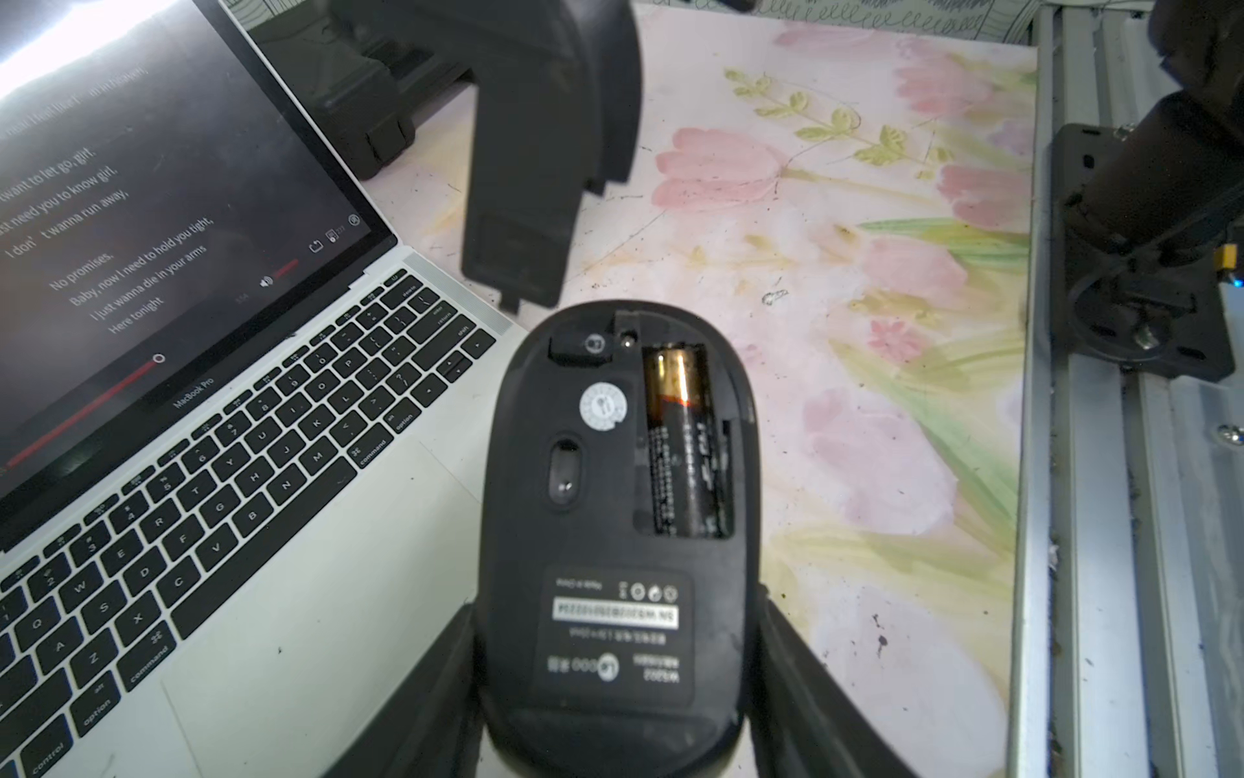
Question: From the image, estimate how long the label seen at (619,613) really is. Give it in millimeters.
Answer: 27 millimeters.

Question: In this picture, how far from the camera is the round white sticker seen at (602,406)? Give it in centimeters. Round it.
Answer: 9 centimeters.

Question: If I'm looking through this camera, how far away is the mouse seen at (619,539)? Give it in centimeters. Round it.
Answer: 8 centimeters.

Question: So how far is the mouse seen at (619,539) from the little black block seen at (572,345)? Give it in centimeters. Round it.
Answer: 4 centimeters.

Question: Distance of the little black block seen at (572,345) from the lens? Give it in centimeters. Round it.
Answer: 10 centimeters.

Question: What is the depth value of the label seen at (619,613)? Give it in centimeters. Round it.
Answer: 8 centimeters.

